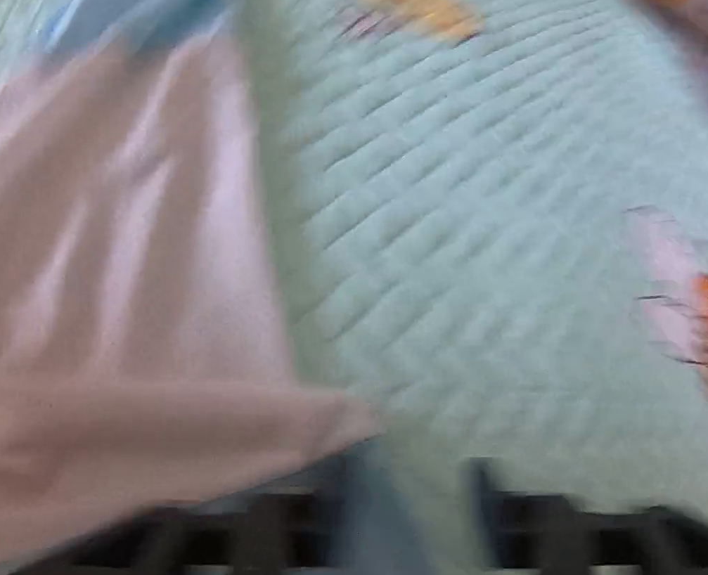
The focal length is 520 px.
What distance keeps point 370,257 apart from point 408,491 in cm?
11.1

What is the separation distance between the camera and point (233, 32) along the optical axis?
0.970ft

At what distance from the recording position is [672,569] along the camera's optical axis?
0.182 ft

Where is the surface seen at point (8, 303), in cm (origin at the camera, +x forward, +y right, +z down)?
(18.8, -14.8, 0.2)

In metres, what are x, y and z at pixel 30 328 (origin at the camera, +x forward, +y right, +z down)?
(0.187, -0.135, 0.013)

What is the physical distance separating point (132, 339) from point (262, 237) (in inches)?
2.96

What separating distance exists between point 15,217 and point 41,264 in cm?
3.0

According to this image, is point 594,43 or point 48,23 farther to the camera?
point 594,43

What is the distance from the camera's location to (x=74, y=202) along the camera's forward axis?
0.216 metres

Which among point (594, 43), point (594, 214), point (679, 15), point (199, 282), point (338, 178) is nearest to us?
point (199, 282)

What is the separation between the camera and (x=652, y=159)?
0.398 meters

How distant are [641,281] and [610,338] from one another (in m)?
0.064

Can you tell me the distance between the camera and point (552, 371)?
259 millimetres

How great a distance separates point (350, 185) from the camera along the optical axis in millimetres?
269

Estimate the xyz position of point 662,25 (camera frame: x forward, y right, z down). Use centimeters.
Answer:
(61.2, 43.9, -40.9)

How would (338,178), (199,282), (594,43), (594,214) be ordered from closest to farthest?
(199,282)
(338,178)
(594,214)
(594,43)

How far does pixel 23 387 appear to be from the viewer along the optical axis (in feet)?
0.576

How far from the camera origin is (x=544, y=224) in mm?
306

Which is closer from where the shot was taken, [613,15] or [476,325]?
[476,325]

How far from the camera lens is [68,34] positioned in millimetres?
259

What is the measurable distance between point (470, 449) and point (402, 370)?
48 millimetres

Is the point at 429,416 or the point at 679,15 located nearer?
the point at 429,416

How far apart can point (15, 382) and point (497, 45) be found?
1.310ft
